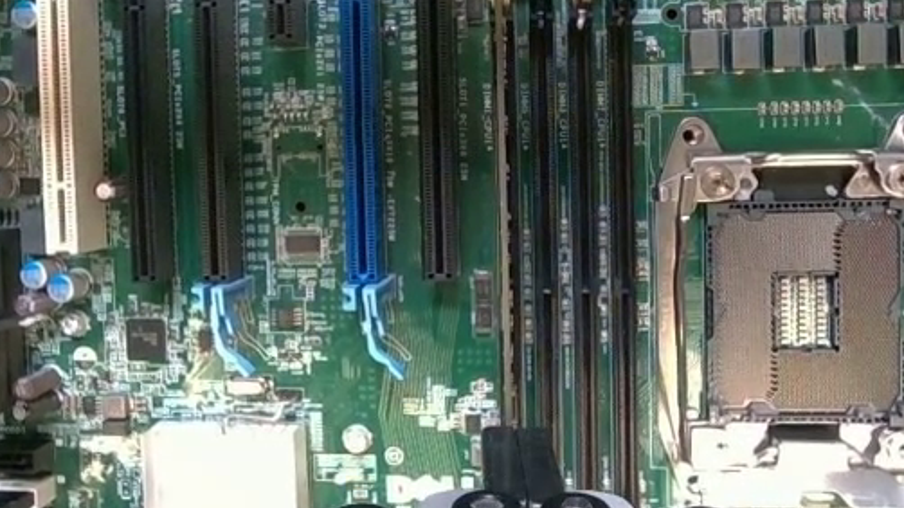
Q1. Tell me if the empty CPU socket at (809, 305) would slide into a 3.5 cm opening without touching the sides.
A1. No

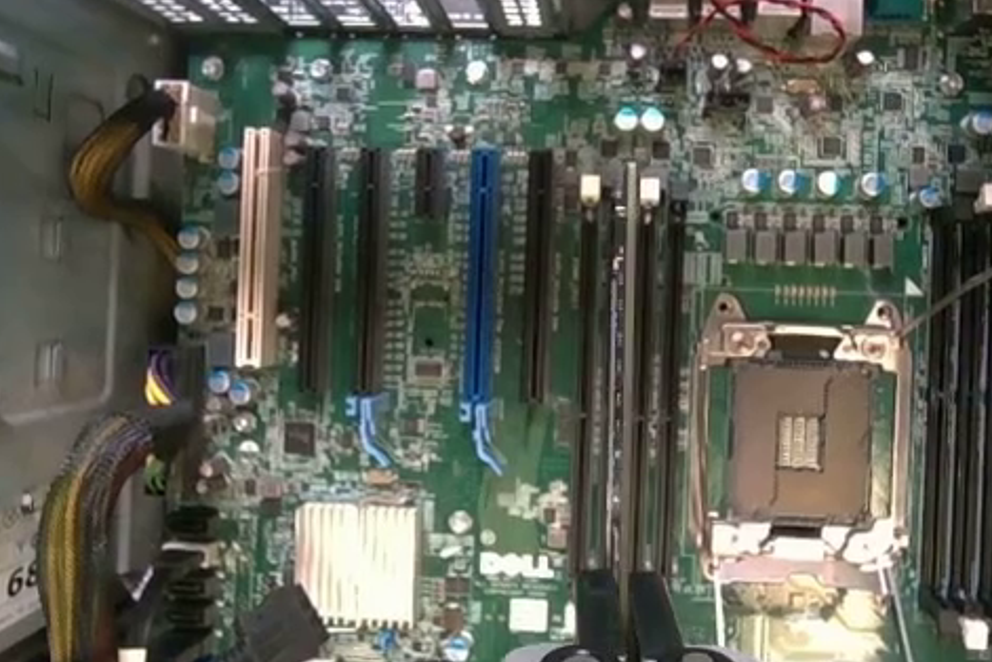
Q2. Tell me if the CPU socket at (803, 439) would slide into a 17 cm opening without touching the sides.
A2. Yes

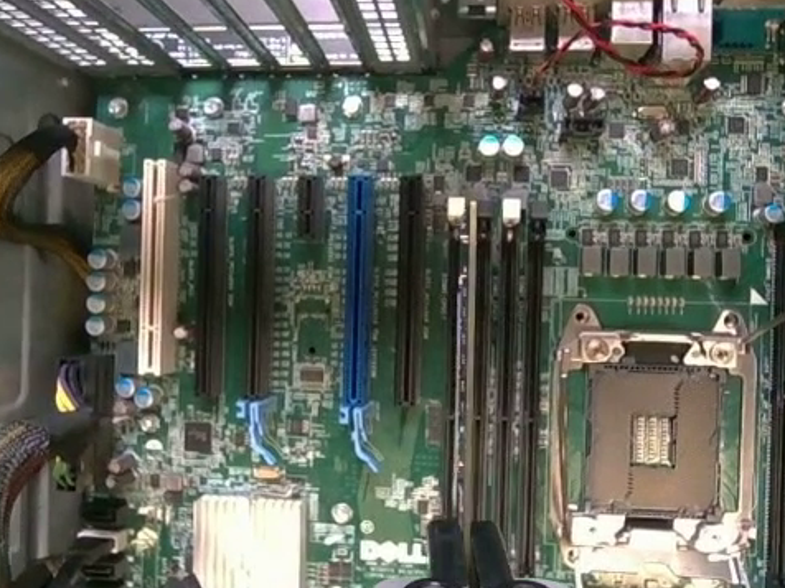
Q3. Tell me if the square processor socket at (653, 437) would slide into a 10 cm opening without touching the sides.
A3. Yes

